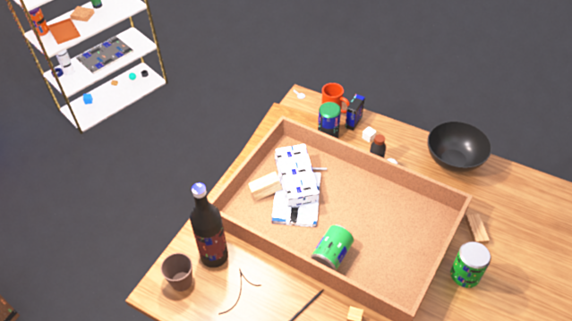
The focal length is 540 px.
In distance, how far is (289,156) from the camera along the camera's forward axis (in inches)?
60.24

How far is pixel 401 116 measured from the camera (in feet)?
9.01

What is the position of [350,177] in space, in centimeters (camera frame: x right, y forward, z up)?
(19.0, 160.9, -5.0)

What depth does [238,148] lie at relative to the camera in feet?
8.62

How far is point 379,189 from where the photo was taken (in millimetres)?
1580

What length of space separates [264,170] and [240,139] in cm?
105.7

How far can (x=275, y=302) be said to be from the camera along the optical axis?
1.36m

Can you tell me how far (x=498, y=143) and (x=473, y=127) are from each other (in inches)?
42.58

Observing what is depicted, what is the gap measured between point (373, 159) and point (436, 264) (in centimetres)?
36.4

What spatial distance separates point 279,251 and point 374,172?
40.1 centimetres

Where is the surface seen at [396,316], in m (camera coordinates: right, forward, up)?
(0.264, 1.297, -0.371)

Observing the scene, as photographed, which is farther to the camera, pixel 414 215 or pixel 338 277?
pixel 414 215

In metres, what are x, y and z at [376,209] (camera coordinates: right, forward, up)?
(0.254, 1.534, -0.139)

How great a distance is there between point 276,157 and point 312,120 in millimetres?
262

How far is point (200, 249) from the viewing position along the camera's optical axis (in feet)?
4.50

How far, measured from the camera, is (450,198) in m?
1.51

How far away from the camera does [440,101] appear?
2809 mm

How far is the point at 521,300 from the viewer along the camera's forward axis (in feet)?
4.45

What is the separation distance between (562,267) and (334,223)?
59.3 centimetres
